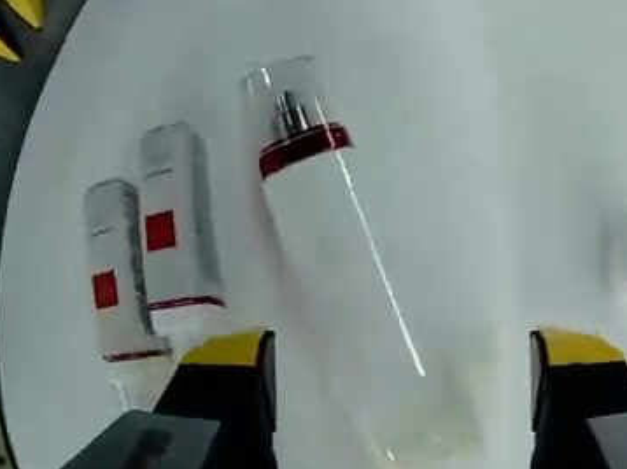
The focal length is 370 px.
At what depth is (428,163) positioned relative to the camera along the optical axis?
15.9cm

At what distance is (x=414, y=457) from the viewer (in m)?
0.134

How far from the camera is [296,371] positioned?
0.498 feet

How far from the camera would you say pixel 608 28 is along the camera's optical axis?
15.4 centimetres

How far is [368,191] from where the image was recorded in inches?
6.38

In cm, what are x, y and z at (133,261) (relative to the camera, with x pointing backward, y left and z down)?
(-15.0, 8.0, 1.5)

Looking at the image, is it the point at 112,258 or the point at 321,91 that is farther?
the point at 321,91

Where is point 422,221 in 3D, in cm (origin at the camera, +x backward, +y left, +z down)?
(-15.5, -4.7, -0.5)

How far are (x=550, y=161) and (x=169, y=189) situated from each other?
0.576ft

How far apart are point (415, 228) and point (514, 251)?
0.147 ft

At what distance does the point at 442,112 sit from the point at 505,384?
130 millimetres

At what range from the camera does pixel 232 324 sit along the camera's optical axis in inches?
6.35

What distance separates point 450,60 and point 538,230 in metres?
0.100

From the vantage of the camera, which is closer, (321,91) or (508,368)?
(508,368)

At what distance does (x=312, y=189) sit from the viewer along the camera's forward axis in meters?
0.130

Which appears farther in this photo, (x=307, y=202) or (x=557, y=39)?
(x=557, y=39)

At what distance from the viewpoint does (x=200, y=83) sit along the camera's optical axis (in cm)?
19.4
